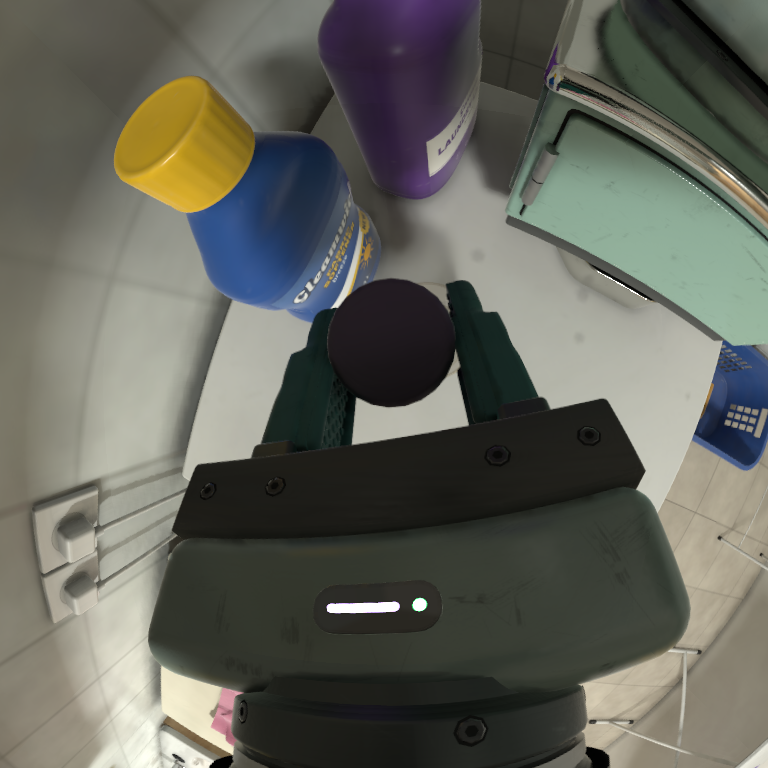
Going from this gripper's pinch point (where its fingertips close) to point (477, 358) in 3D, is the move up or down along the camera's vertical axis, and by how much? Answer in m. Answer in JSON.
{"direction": "down", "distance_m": 0.019}

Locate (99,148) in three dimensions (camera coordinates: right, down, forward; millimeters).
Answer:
(-198, -164, 153)

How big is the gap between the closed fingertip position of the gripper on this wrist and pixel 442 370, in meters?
0.049

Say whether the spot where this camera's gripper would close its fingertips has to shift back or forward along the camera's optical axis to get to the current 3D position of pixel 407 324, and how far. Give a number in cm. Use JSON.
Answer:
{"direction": "back", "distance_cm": 4.1}

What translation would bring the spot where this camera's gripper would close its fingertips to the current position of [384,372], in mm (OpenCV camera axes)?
(-6, 23, -39)

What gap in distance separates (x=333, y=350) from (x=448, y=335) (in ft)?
0.121

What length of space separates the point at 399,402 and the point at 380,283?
1.51 inches

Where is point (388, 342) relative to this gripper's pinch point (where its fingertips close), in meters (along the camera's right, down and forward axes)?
(-0.005, 0.013, -0.040)

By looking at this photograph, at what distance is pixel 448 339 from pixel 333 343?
0.120 feet

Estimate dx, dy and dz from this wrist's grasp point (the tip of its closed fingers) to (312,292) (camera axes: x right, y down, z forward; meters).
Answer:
(-0.054, -0.035, 0.080)

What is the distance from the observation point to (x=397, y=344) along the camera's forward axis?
0.111 m

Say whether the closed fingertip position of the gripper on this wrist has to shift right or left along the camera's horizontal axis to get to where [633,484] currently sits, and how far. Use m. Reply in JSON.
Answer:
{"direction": "right", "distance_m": 0.038}

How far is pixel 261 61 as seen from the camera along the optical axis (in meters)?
0.235

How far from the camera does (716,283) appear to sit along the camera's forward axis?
6.11 inches

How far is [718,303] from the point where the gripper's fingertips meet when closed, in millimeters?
239

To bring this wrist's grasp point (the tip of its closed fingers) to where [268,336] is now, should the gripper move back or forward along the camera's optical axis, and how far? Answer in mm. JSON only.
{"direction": "forward", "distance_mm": 215}

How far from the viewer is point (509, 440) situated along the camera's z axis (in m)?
0.062

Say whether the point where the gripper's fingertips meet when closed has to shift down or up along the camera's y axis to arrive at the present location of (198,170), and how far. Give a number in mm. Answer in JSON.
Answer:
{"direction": "up", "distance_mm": 50}

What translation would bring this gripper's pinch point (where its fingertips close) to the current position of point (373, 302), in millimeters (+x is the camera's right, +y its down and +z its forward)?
(-9, 1, -40)

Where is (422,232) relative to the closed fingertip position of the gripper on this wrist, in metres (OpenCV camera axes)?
(0.033, -0.125, 0.183)
